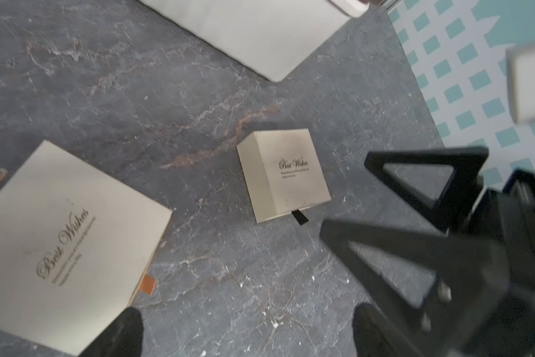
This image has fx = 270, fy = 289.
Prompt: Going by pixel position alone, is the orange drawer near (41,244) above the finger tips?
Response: Yes.

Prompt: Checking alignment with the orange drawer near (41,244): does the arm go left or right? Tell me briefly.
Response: Should be left.

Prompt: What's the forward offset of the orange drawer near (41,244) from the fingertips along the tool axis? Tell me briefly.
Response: Roughly 2.3 inches.

